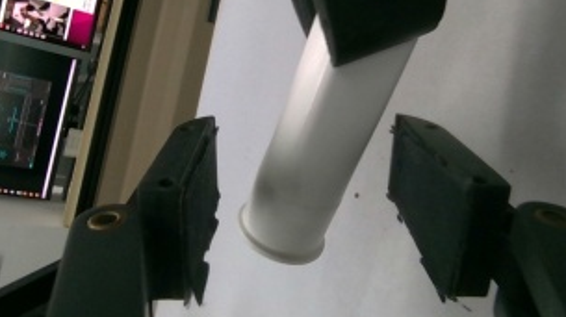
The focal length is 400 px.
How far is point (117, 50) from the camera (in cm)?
107.2
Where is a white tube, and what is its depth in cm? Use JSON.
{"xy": [338, 101], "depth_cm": 9.3}
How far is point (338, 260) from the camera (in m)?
0.176
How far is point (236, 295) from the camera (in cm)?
26.5
